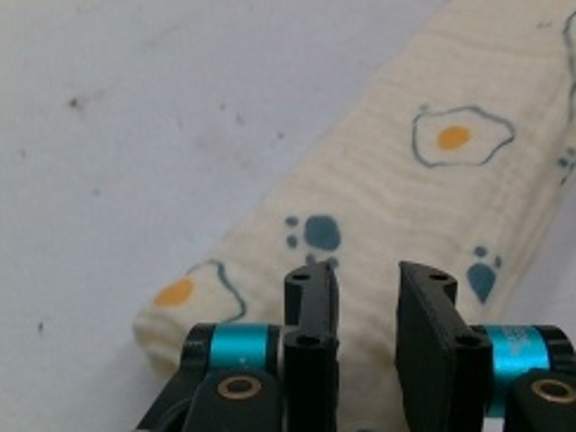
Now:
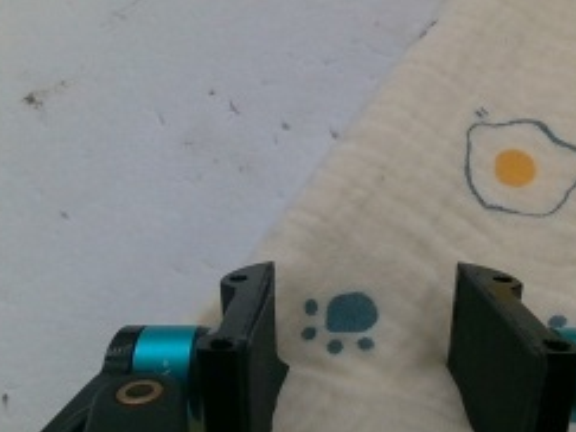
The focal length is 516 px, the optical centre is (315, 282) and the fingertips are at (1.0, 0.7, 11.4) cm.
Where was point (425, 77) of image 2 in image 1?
[383, 89]
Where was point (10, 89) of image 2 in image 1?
[57, 94]
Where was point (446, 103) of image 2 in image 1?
[397, 104]
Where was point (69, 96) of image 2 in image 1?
[105, 102]
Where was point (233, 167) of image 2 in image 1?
[236, 164]
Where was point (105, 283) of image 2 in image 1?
[126, 245]
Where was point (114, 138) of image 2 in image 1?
[141, 137]
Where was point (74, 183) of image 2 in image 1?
[106, 169]
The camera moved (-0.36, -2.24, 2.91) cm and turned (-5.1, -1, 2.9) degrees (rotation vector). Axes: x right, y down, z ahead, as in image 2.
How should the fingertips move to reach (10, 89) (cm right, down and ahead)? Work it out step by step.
In image 1: (57, 94)
Lens distortion: small
With the camera's turn undone = (57, 94) rotated by (5.1, 1, -2.9) degrees = (48, 56)
Shift in x = 48 - 10 = 38 px
Pixels from centre = 48 - 315 = -267 px
Depth = (focal length * move right - pixels from centre * move ahead) / shift = (516 * (-0.36) - (-267) * 2.91) / 38 = (-185.76 - (-776.97)) / 38 = 591.21 / 38 = 15.6 cm
Right of the camera = (x - centre x) * depth / focal length = (10 - 315) * 15.6 / 516 = -9.2 cm
Down from the camera = (y - centre y) * depth / focal length = (89 - 282) * 15.6 / 516 = -5.8 cm
Offset = (right, down, depth) - fingertips = (-9.2, -5.8, 15.6) - (1.0, 0.7, 11.4) = (-10.2, -6.5, 4.2) cm
If I closed now, would that point be between the fingertips? no
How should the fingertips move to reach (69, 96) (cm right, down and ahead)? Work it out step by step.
In image 1: (105, 102)
Lens distortion: small
With the camera's turn undone = (105, 102) rotated by (5.1, 1, -2.9) degrees = (98, 61)
Shift in y = 61 - 96 = -35 px
Pixels from centre = 61 - 282 = -221 px
Depth = (focal length * move down - pixels from centre * move ahead) / shift = (516 * (-2.24) - (-221) * 2.91) / (-35) = (-1155.84 - (-643.11)) / (-35) = -512.73 / (-35) = 14.6 cm
Right of the camera = (x - centre x) * depth / focal length = (69 - 315) * 14.6 / 516 = -7.0 cm
Down from the camera = (y - centre y) * depth / focal length = (96 - 282) * 14.6 / 516 = -5.3 cm
Offset = (right, down, depth) - fingertips = (-7.0, -5.3, 14.6) - (1.0, 0.7, 11.4) = (-8.0, -6.0, 3.2) cm
If I closed now, would that point be between the fingertips? no
